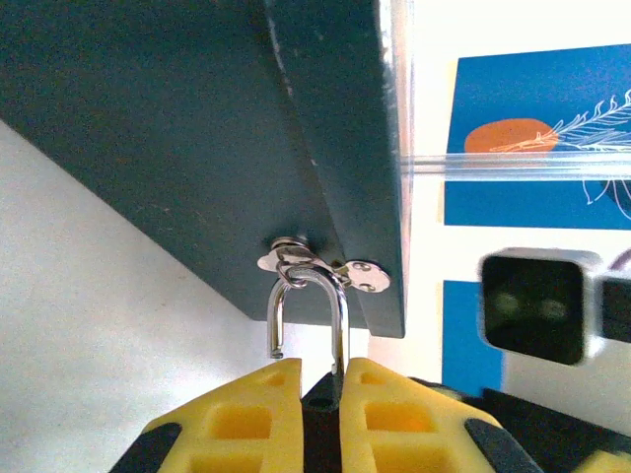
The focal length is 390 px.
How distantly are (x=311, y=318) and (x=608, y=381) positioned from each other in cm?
12.1

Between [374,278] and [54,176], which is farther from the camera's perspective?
[374,278]

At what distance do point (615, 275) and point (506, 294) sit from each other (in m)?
0.038

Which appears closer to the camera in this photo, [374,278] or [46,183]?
[46,183]

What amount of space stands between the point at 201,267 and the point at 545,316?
0.133 metres

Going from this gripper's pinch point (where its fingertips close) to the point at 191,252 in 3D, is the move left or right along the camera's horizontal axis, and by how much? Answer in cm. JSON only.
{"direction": "left", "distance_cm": 4.1}

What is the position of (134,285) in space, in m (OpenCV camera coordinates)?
(-0.053, 0.015, 0.112)

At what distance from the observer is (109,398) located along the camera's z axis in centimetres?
10.4

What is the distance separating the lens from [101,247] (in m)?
0.099

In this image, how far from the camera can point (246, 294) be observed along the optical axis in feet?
0.508

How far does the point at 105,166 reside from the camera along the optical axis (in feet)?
0.275

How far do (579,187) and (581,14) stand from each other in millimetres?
376

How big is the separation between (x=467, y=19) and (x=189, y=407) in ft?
1.800

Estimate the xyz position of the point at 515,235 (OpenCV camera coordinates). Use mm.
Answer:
(377, 2, 731)

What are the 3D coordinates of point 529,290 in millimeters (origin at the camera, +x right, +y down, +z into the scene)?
(86, 23, 155)

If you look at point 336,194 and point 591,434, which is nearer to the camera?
point 336,194

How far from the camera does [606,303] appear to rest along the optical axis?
5.45 inches

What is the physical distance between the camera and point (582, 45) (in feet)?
1.634

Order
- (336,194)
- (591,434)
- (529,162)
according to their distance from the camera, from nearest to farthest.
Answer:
(336,194)
(591,434)
(529,162)

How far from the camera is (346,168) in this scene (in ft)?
0.233

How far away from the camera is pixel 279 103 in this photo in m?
0.062

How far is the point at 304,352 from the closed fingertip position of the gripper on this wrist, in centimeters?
19.3

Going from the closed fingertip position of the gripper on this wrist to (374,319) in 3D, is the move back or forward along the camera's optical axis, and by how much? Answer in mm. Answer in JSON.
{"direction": "forward", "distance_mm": 67}

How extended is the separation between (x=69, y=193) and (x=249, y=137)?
0.051 m

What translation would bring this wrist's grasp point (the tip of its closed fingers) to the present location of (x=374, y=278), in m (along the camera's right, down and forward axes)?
(0.015, -0.022, 0.020)

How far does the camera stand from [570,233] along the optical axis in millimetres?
710

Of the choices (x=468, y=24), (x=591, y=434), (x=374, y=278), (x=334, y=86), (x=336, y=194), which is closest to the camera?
(x=334, y=86)
